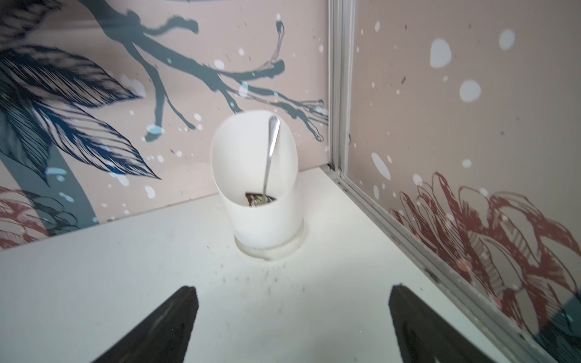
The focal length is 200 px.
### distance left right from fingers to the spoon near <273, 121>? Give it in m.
0.030 m left

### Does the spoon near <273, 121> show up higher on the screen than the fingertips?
yes

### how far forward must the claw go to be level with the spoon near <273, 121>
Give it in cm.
25.4 cm

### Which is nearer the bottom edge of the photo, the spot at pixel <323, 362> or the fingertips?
the spot at pixel <323, 362>

